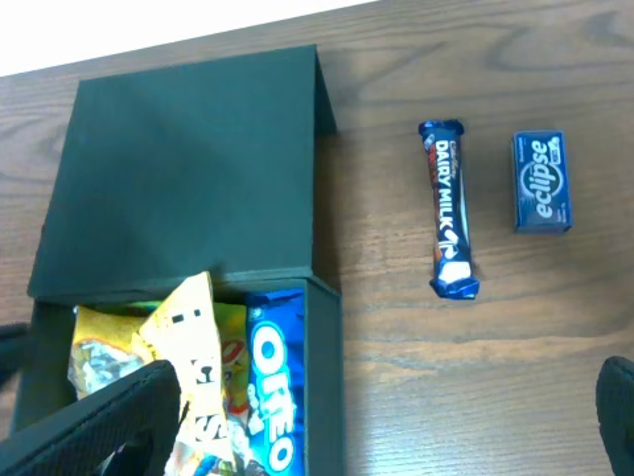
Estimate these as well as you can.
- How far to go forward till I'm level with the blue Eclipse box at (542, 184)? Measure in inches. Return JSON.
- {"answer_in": 9.3}
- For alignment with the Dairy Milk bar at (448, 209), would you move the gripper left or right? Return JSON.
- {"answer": "right"}
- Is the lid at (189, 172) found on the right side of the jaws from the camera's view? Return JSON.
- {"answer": false}
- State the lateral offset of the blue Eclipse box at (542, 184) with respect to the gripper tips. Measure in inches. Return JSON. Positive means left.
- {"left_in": -4.6}
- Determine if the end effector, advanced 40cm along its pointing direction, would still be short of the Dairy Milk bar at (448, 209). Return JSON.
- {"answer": false}
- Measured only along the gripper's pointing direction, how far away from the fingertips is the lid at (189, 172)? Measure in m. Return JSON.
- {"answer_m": 0.218}
